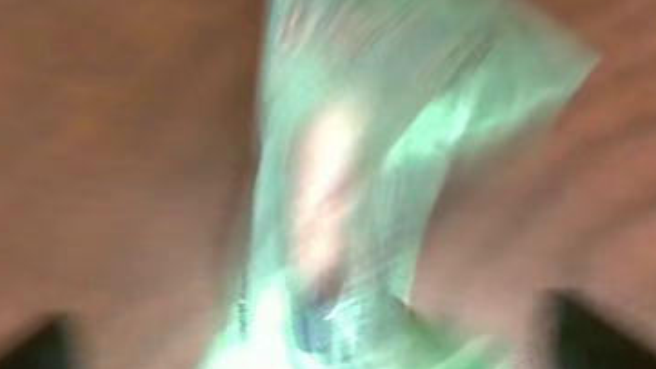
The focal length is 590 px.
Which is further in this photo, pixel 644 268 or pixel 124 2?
pixel 644 268

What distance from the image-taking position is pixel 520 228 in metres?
0.18

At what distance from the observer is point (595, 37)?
0.16m

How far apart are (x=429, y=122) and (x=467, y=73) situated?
0.056ft

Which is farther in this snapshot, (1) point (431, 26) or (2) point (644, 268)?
(2) point (644, 268)

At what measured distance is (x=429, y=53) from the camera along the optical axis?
162mm

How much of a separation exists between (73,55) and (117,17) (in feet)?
0.06

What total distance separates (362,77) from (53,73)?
89mm

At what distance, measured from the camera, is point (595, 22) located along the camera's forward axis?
16.0 cm

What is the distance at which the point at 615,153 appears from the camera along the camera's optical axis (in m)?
0.17

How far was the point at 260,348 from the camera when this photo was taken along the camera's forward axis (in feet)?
0.62

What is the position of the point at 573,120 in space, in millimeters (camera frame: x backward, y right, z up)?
(-167, 68, 18)

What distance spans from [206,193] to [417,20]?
78 millimetres

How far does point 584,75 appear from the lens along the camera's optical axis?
0.538 feet

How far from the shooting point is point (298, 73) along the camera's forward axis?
0.538ft

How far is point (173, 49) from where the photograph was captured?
16.3cm

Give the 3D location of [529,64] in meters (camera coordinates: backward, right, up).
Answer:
(-0.163, 0.055, 0.033)

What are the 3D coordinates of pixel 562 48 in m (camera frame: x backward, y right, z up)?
(-0.162, 0.064, 0.037)
